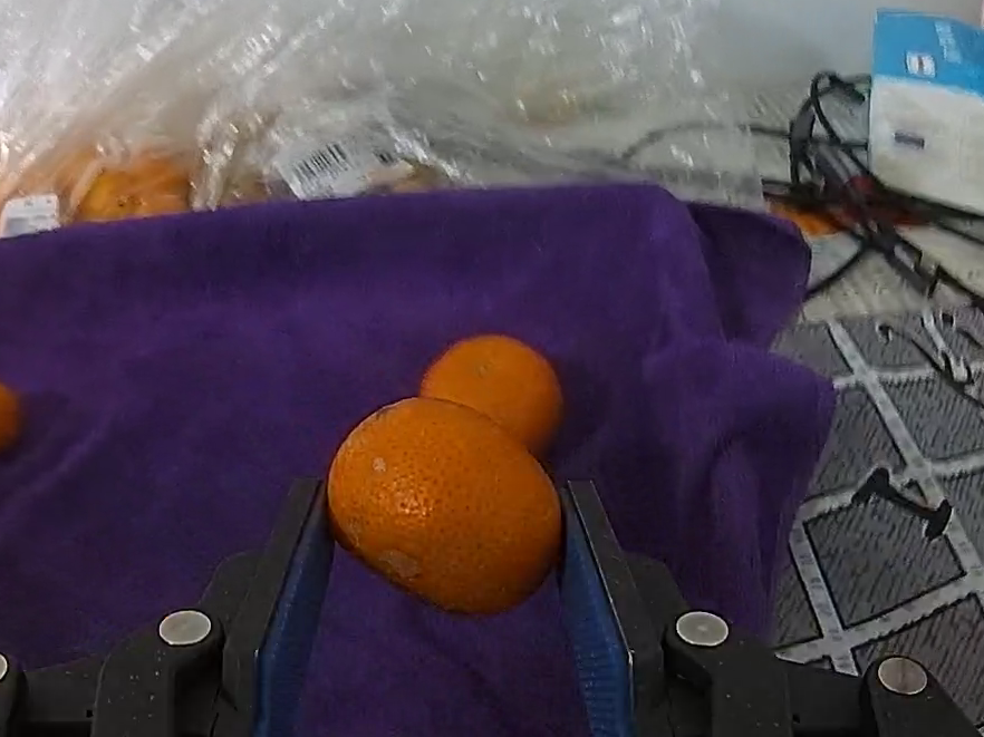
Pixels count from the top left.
If the small orange fruit at (494, 376) were moved to the other side of the blue-white tissue pack, which way would it travel in the picture, right or left?
=> right
If a horizontal line swept down the image from its top edge, which would it touch first, the small orange fruit at (494, 376) or the large orange at (439, 502)?
=> the small orange fruit
Is pulling the blue-white tissue pack to the left in the photo a way to move it away from the small orange fruit at (494, 376)?
=> no
After turning this image 90 degrees to the left, is the purple towel at (196, 361) in the bottom or top half?
=> bottom
